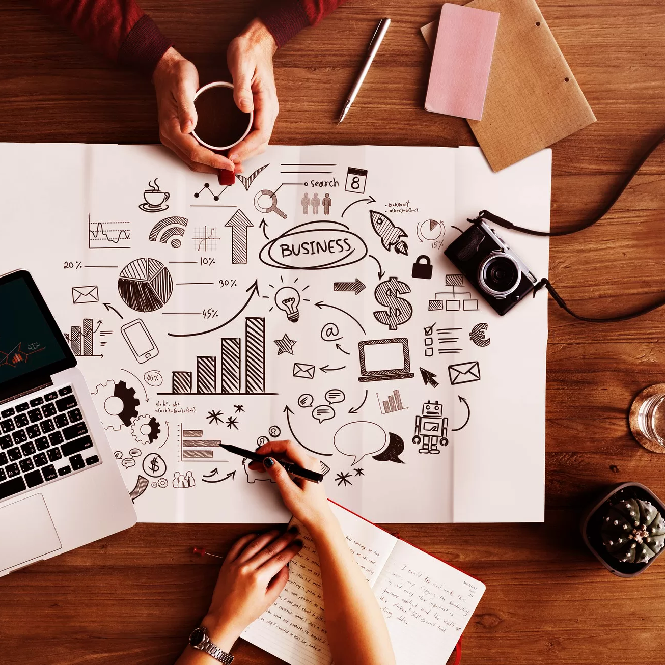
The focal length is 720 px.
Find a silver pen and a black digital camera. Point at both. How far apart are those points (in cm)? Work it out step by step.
Silver pen: pixel (366, 64), depth ≈ 91.6 cm
Black digital camera: pixel (490, 266), depth ≈ 91.2 cm
Gap in the image plane ≈ 30.3 cm
Depth gap = 91.6 − 91.2 = 0.4 cm
Distance = √(gap in the image plane² + depth gap²) = √(30.3² + 0.4²) = 30.3 cm
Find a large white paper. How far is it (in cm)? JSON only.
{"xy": [291, 323], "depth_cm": 92.5}
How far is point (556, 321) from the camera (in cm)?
93.5
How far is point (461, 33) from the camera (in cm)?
91.7
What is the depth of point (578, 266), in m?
0.935
